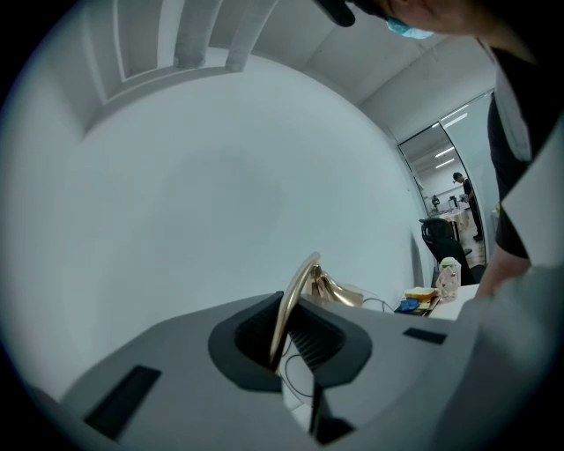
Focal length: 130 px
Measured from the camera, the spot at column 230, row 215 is 25 centimeters away.
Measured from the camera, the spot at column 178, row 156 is 22 centimeters away.
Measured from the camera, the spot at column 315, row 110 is 56 centimeters away.
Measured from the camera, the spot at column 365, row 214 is 49 centimeters away.
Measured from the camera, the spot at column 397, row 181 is 96 centimeters away.
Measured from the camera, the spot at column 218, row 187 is 25 centimeters away.
